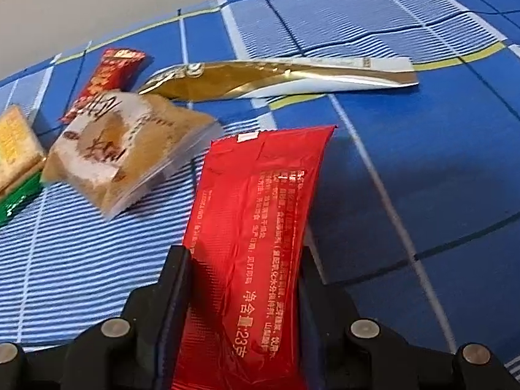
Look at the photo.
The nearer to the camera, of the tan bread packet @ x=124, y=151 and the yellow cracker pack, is the tan bread packet.
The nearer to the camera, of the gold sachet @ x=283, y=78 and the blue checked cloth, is the blue checked cloth.
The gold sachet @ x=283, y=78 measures 2.2 cm across.
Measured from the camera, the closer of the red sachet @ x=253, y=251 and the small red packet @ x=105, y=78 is the red sachet.
